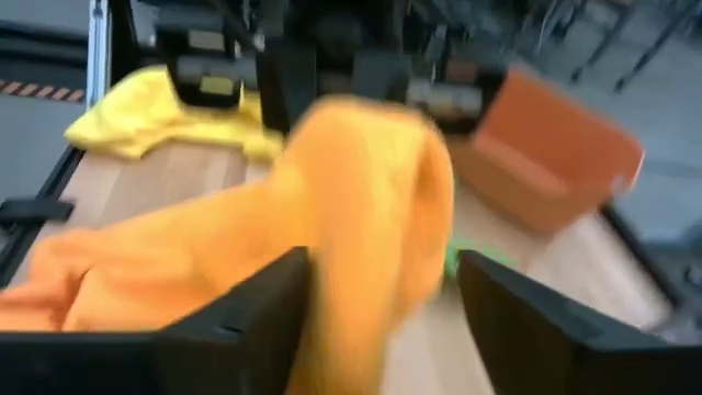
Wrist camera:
Q1. Could you check if the surface at (548, 110) is closer to the camera than 1 m?
A1. Yes.

Q2. Between the surface at (557, 236) and the surface at (338, 347), what's the distance? Tell me briefly.
A2. The surface at (338, 347) lies at a distance from the surface at (557, 236) of about 0.503 m.

Q3. If you measured straight from the surface at (670, 92) to the surface at (467, 195) with a ruler, what would you get? Tell me briefly.
A3. distance from the surface at (670, 92) to the surface at (467, 195) is roughly 4.215 m

Q4. What distance separates the surface at (307, 188) from the camera? Tell me briefly.
A4. In camera coordinates, the surface at (307, 188) has a depth of 0.111 m.

Q5. what is distance of the surface at (557, 236) to the camera
Tell me briefly.
A5. The surface at (557, 236) appears at a camera distance of 0.498 m.

Q6. Estimate depth: the surface at (670, 92). Tell me briefly.
A6. Relative to the camera, the surface at (670, 92) sits at a depth of 3.405 m.

Q7. i need the depth for the surface at (195, 303)
Tell me briefly.
A7. The estimated depth of the surface at (195, 303) from the camera is 0.306 m.

Q8. Is the surface at (467, 195) less than 0.2 m from the camera?
A8. No.

